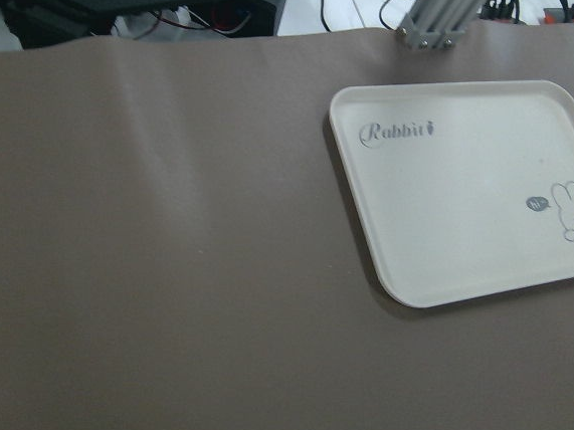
[request] Estimate how far from the lens point column 405, row 267 is. No need to be exact.
[reply] 413 mm.
[request] Please determine whether point column 76, row 417 is closer to the camera than point column 302, row 159.
[reply] Yes.
[request] What depth does the camera see point column 248, row 73 at? No need to be exact.
[reply] Maybe 459 mm.
